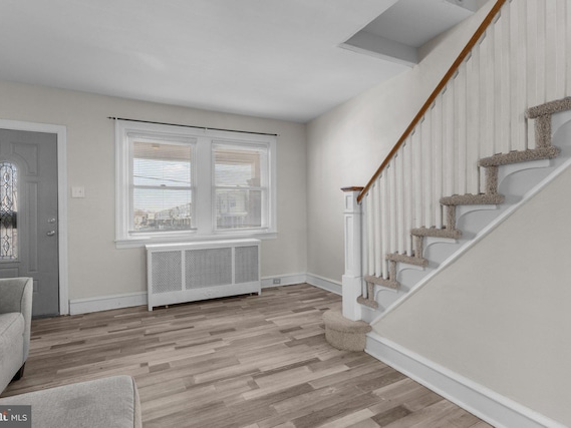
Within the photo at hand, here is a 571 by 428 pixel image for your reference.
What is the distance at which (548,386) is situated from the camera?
1.53 metres

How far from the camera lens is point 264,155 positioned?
4.68 meters

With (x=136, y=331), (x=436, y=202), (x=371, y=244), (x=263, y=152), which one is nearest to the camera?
(x=436, y=202)

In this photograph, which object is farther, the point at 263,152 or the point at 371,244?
the point at 263,152

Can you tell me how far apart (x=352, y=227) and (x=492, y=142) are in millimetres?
1158

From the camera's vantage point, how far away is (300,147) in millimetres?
4885

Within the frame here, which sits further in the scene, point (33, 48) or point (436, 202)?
point (33, 48)

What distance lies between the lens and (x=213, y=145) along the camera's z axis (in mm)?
4284

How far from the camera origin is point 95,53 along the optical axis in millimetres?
2660

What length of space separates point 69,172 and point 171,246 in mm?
1405

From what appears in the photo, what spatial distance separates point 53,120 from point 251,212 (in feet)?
8.63

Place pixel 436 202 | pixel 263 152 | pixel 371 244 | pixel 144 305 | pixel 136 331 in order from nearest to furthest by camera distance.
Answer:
pixel 436 202 → pixel 371 244 → pixel 136 331 → pixel 144 305 → pixel 263 152

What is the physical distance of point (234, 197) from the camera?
176 inches

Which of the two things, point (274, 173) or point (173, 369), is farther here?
point (274, 173)

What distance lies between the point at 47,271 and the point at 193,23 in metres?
3.05

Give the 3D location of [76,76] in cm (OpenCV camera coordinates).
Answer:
(-214, -141, 311)

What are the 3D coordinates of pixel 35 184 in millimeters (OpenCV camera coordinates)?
(-2756, -321, 3344)

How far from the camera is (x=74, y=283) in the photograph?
11.5 feet

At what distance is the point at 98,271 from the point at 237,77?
9.09 feet

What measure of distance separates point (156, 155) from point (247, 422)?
131 inches

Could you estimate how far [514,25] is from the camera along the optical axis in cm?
203

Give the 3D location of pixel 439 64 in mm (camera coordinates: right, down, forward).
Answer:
(1397, -1361, 2791)

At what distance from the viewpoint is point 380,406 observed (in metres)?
1.84
